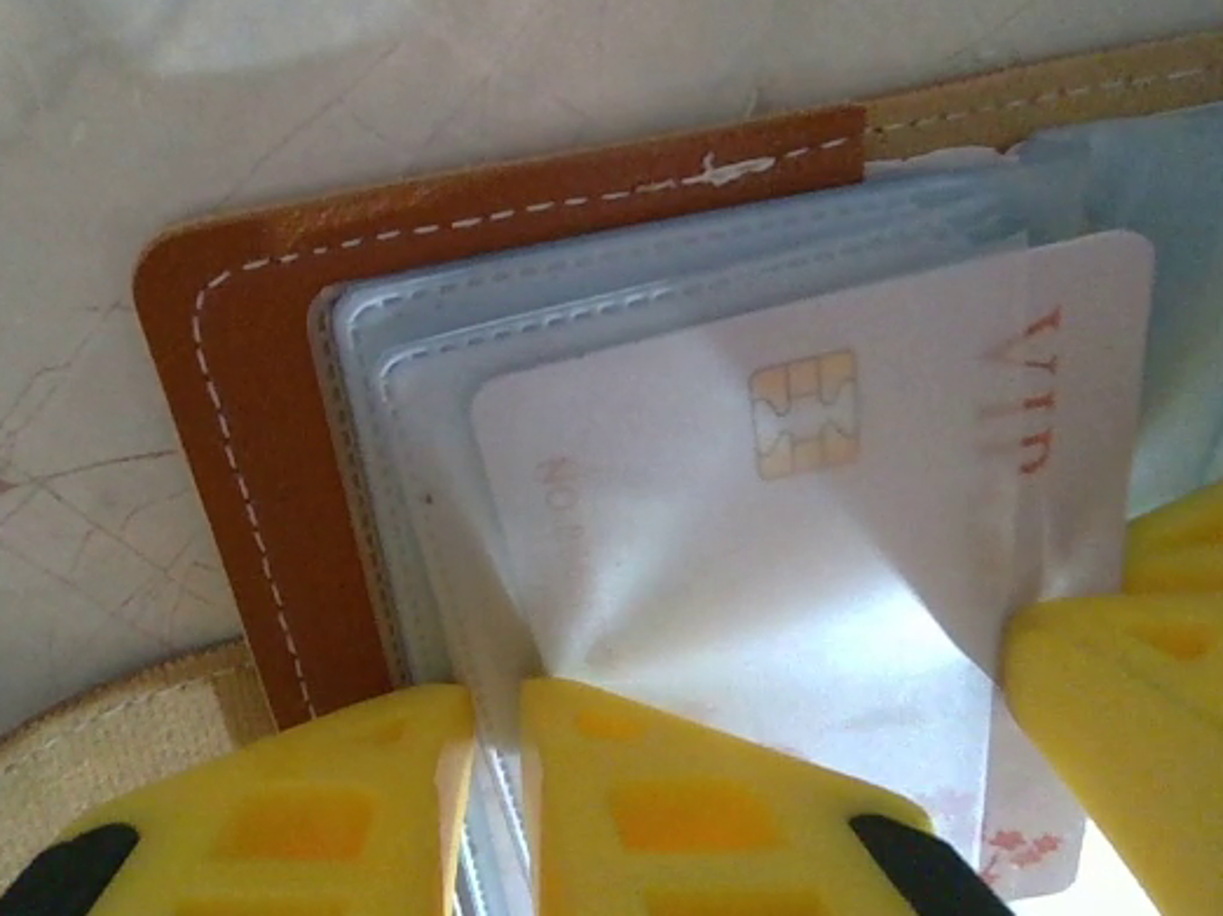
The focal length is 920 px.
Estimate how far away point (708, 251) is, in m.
0.072
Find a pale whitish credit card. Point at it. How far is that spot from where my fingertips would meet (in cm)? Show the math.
Where the fingertips would meet: at (488, 723), depth ≈ 9.3 cm
Pale whitish credit card: at (779, 518), depth ≈ 8.4 cm
Forward = object depth − fingertip depth = 8.4 − 9.3 = -0.9 cm
Right of the fingertips ≈ 2.6 cm
Down from the fingertips ≈ -2.2 cm
Total distance = √(forward² + right² + down²) = √((-0.9)² + 2.6² + (-2.2)²) = 3.5 cm
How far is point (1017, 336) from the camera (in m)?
0.078
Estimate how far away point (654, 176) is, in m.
0.070
